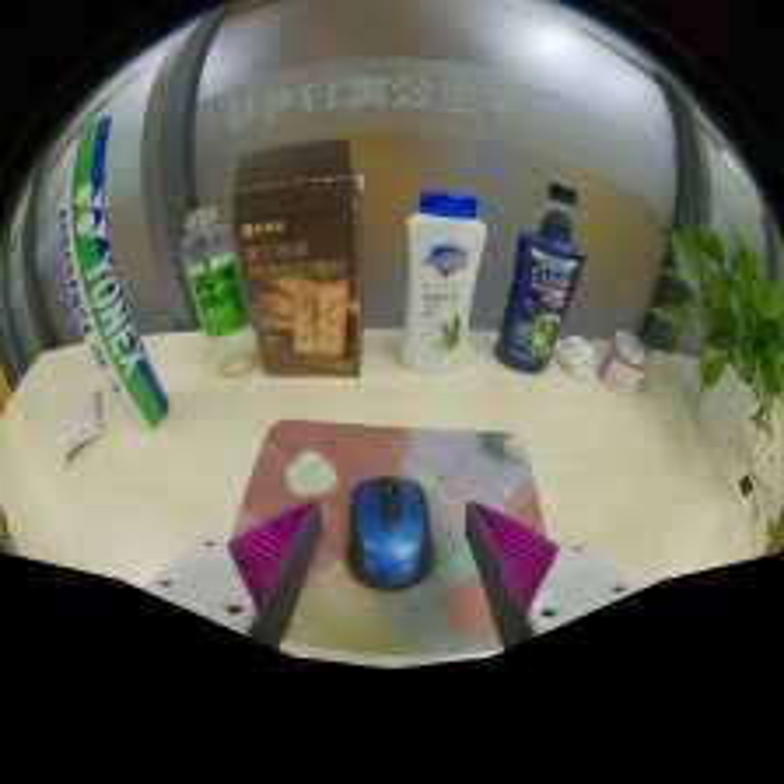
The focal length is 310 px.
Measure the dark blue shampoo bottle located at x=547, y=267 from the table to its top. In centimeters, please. approximately 19.8 cm
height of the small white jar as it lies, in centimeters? approximately 6.9 cm
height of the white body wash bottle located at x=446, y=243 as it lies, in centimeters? approximately 19.6 cm
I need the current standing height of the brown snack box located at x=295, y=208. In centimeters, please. approximately 24.7 cm
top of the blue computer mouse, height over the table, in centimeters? approximately 4.1 cm
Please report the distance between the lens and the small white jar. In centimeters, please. approximately 31.4 cm
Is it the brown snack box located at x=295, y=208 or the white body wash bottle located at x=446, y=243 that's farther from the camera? the white body wash bottle
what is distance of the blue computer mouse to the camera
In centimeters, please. approximately 18.8 cm
